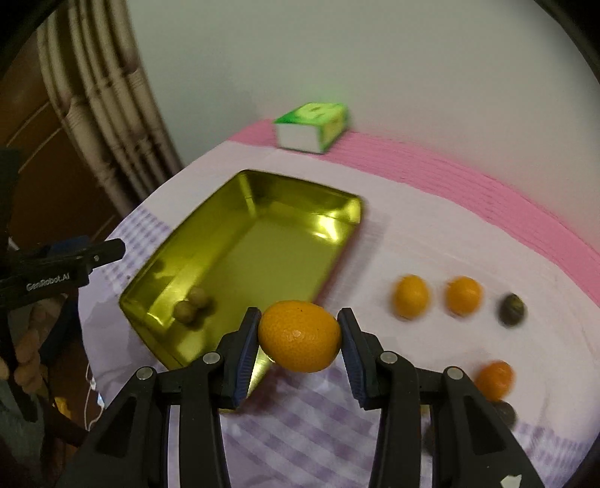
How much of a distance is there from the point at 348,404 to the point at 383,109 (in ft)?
1.532

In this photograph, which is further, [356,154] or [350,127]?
[350,127]

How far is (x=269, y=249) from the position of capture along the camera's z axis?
0.270 metres

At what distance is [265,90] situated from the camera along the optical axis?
18.28 inches

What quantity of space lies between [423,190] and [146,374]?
374 mm

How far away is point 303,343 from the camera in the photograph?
9.4 cm

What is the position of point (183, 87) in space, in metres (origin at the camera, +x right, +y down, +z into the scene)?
(-0.410, -0.596, 0.585)

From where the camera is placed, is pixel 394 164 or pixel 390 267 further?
pixel 394 164

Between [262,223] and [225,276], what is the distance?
86 mm

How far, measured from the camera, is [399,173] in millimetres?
337

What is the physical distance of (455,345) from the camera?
174 millimetres

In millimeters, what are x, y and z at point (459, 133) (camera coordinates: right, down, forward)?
(287, -217, 297)

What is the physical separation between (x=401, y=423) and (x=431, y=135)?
1.486 feet

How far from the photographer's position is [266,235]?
0.283 metres

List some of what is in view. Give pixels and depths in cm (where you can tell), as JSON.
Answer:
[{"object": "table", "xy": [431, 233], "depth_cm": 25.7}, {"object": "gold metal tray", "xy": [210, 240], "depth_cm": 29.0}, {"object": "dark fruit", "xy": [512, 309]}]

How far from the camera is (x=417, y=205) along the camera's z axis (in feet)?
0.946

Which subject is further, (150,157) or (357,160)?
(150,157)

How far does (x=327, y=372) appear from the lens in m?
0.182
